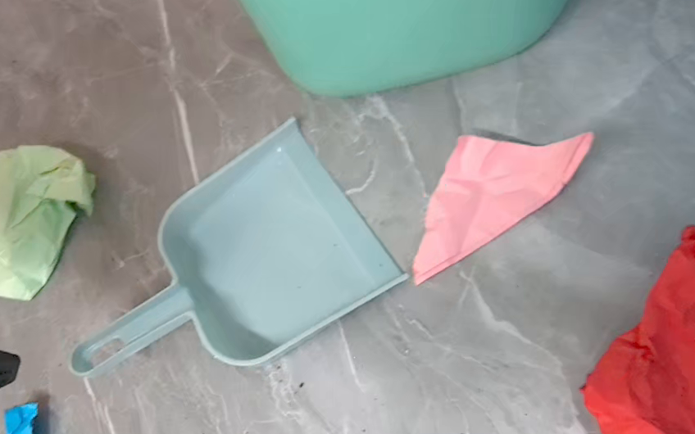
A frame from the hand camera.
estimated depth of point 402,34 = 0.32 m
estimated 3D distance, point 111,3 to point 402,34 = 0.28 m
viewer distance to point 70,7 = 0.49 m
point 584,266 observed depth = 0.29 m
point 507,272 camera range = 0.30 m
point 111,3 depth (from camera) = 0.47 m
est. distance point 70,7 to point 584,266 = 0.45 m
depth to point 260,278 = 0.34 m
